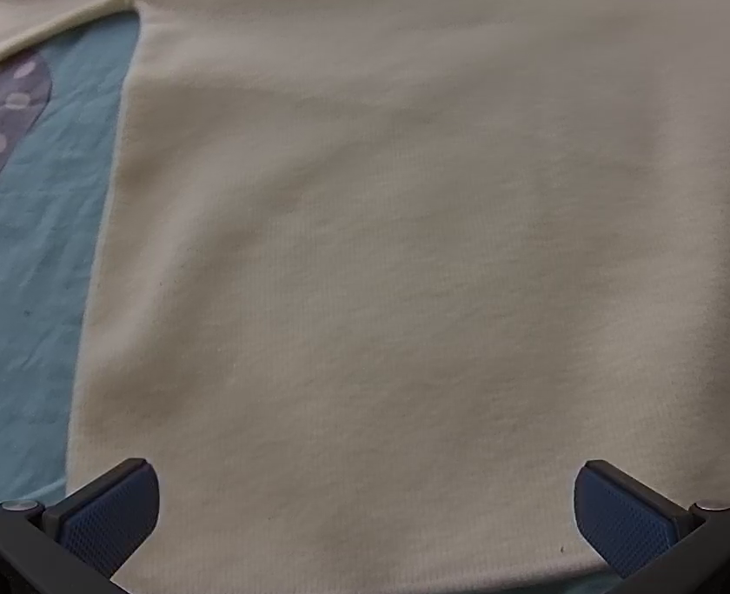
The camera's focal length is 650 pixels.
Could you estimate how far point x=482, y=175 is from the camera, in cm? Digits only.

24.2

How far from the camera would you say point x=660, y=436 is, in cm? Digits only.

18.0

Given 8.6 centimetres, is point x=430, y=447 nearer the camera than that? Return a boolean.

false

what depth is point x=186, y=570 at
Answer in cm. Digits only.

18.1

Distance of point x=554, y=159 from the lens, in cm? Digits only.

24.1

